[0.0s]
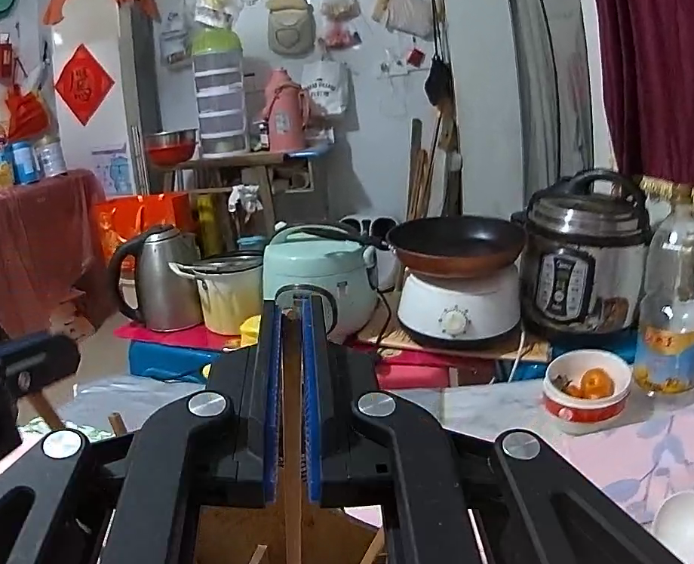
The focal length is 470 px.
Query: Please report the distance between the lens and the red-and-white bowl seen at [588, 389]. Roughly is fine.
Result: The depth at the red-and-white bowl seen at [588, 389] is 0.5 m.
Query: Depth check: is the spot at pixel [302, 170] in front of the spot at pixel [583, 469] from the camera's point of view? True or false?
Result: False.
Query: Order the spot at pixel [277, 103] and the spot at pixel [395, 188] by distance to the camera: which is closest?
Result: Of the spot at pixel [277, 103] and the spot at pixel [395, 188], the lower depth value goes to the spot at pixel [277, 103].
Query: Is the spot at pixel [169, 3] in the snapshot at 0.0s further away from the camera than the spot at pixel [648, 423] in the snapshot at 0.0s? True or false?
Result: True.
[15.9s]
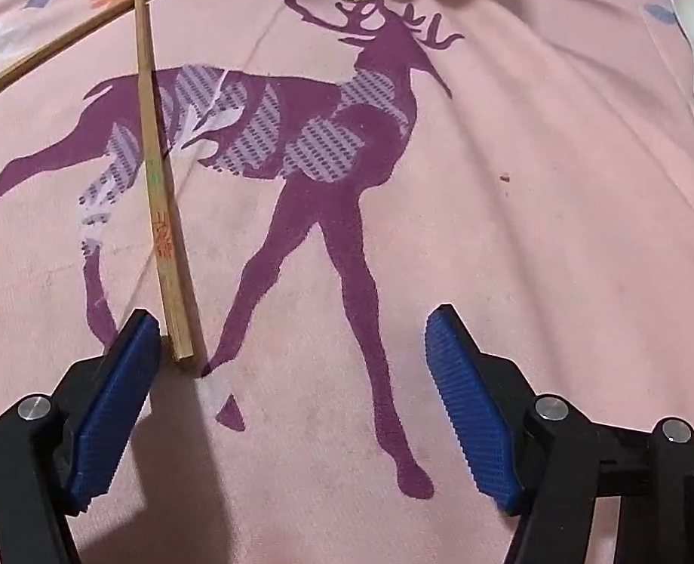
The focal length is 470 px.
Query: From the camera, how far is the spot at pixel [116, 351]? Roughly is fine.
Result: The spot at pixel [116, 351] lies at roughly 0.1 m from the camera.
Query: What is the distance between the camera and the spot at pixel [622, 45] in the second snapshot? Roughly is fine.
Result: The depth at the spot at pixel [622, 45] in the second snapshot is 0.2 m.
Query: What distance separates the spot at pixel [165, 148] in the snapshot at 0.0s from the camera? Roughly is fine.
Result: Measured from the camera, the spot at pixel [165, 148] in the snapshot at 0.0s is 1.9 m away.
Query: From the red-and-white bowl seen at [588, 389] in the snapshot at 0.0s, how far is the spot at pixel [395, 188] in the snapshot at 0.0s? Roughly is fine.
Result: Taking depth into account, the red-and-white bowl seen at [588, 389] in the snapshot at 0.0s and the spot at pixel [395, 188] in the snapshot at 0.0s are 1.9 m apart.
